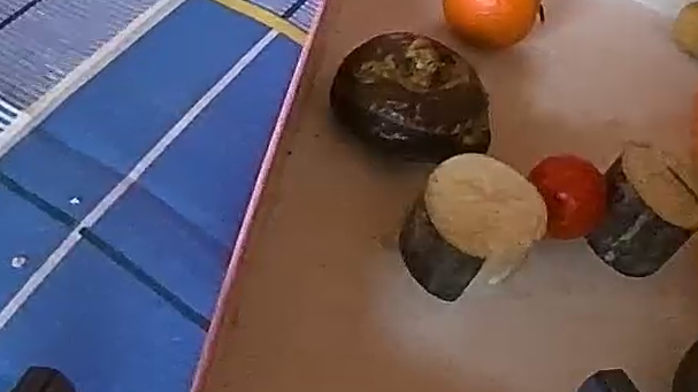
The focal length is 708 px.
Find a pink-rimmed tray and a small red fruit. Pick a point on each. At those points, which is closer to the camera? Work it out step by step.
Pink-rimmed tray: pixel (329, 336), depth: about 17.2 cm
Small red fruit: pixel (568, 197), depth: about 19.3 cm
Compare the depths: 17.2 < 19.3
Closer: pink-rimmed tray
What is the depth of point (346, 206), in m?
0.198
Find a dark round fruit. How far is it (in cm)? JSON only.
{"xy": [411, 96], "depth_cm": 19.6}
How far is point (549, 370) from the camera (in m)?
0.180
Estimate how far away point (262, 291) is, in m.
0.175
